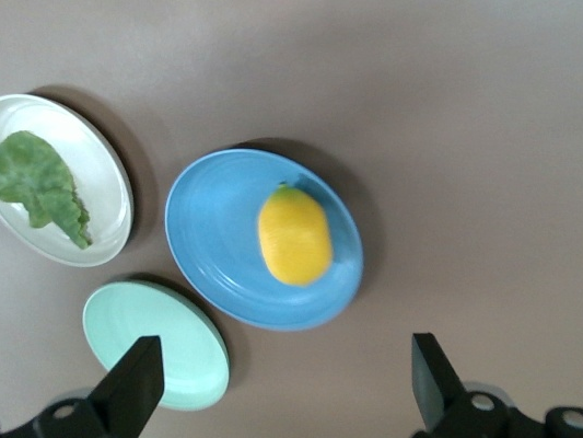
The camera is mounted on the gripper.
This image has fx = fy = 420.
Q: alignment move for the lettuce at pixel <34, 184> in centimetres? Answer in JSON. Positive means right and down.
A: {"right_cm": -29.3, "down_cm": -2.7}
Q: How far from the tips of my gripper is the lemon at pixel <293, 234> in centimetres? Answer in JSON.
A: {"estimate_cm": 17.3}
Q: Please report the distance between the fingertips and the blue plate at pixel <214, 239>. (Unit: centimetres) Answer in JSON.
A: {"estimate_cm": 28.5}
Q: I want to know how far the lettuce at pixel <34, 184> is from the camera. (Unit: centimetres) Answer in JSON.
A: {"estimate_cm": 45.6}
